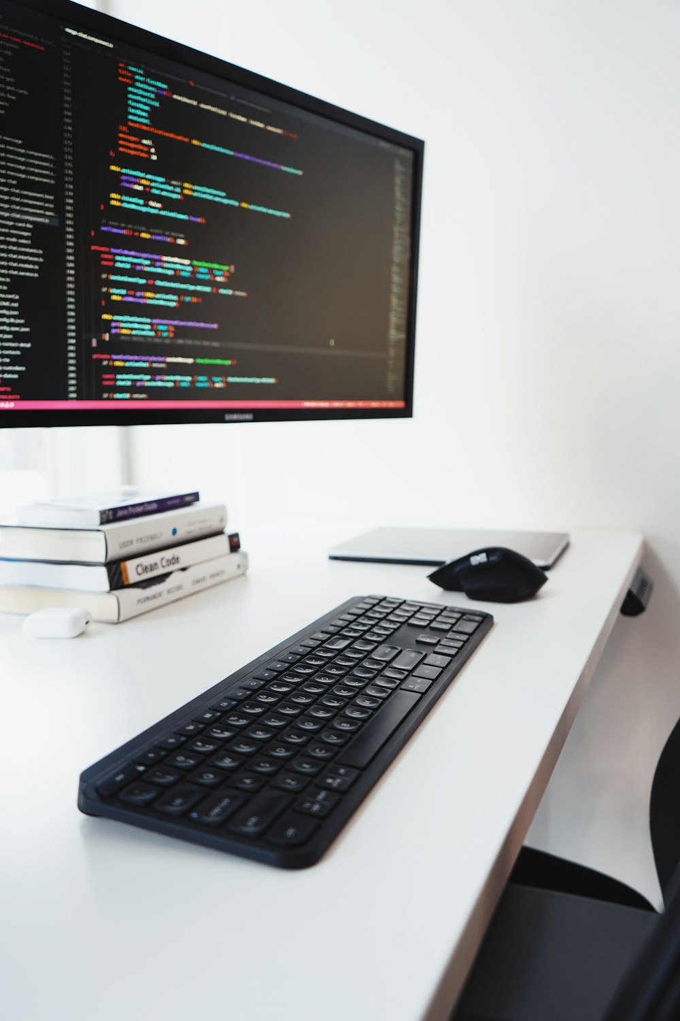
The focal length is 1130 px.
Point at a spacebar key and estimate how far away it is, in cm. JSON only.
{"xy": [377, 730], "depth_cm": 72.5}
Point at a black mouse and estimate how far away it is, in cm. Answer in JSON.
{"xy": [491, 575], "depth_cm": 103.5}
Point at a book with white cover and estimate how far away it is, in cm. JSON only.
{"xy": [102, 506], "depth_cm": 101.4}
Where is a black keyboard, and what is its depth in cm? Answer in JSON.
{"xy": [289, 733], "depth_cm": 71.5}
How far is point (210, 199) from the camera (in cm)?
107.0
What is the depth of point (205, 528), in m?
1.11
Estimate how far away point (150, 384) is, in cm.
103.4
